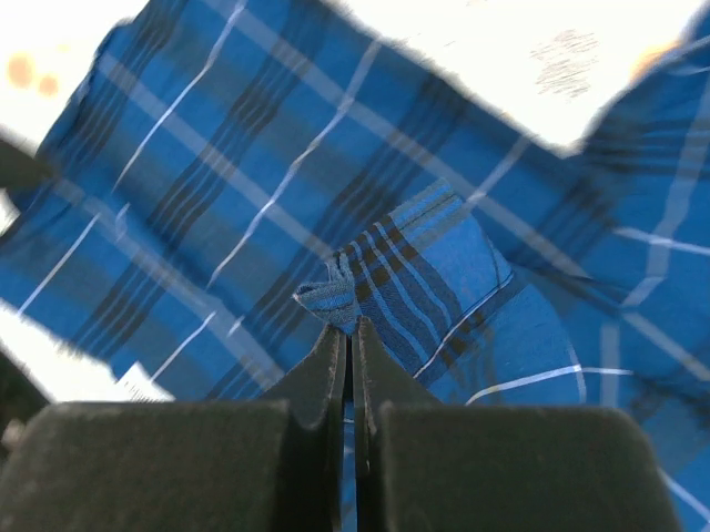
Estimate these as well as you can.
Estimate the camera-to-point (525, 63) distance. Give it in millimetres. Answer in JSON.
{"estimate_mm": 316}
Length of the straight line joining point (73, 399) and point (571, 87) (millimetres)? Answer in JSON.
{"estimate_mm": 502}
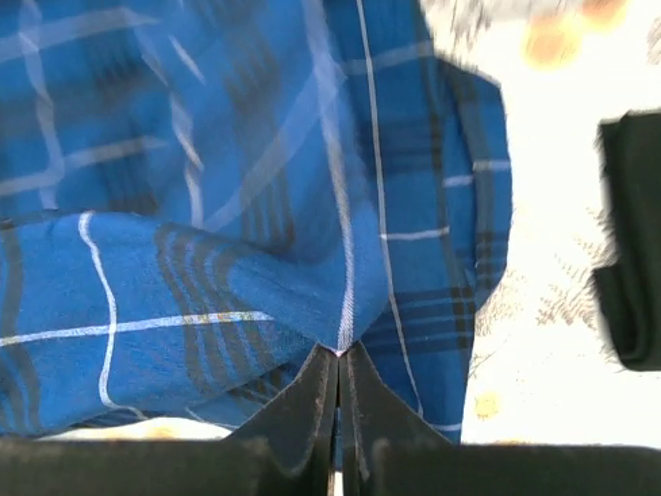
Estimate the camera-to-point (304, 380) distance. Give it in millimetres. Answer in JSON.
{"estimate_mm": 107}
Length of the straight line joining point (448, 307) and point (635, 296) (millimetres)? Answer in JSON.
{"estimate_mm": 109}
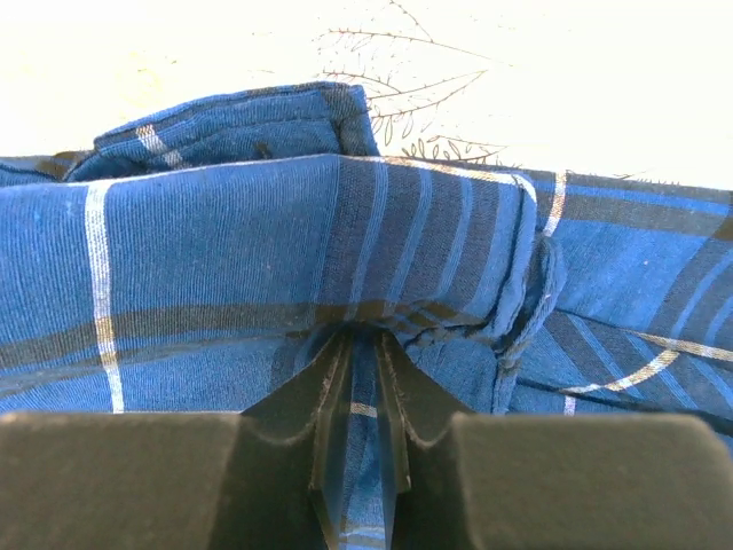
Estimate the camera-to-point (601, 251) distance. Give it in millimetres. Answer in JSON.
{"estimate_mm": 121}
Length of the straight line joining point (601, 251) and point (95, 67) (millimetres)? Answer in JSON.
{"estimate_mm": 158}
